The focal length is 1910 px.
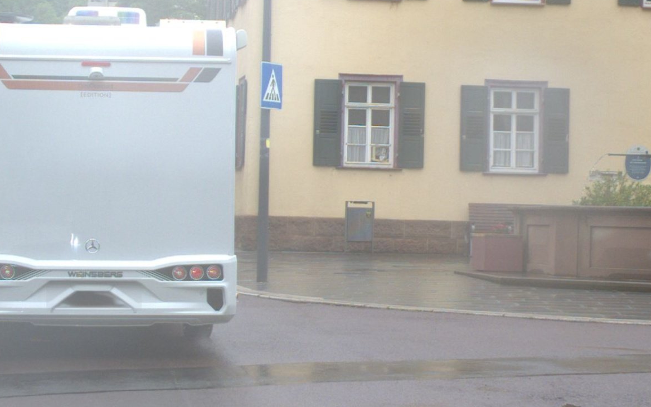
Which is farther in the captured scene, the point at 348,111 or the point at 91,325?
the point at 348,111

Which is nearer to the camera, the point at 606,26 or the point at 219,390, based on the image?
the point at 219,390

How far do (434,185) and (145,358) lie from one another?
2015 cm

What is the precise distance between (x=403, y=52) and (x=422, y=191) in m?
2.52

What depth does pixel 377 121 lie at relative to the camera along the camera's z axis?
129 feet

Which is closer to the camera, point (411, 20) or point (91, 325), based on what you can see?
point (91, 325)

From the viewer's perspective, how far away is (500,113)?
113 feet

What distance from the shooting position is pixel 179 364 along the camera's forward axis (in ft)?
47.4

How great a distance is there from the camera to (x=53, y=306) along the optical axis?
1440 centimetres

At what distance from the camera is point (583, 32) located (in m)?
34.8

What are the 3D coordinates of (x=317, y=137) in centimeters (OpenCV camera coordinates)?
(-15, -116, 3414)

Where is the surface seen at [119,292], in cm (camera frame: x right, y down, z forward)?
(-156, 67, 1442)

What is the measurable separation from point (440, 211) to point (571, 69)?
3524 mm

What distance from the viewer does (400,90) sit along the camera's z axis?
129ft

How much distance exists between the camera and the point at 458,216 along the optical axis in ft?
113

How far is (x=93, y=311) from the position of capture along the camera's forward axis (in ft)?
47.2

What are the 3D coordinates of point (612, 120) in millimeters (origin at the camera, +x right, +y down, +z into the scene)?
(5215, -1503, 34799)

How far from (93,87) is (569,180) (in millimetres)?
21152

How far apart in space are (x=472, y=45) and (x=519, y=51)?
2.86ft

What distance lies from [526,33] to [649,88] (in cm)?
248

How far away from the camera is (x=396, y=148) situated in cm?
3444
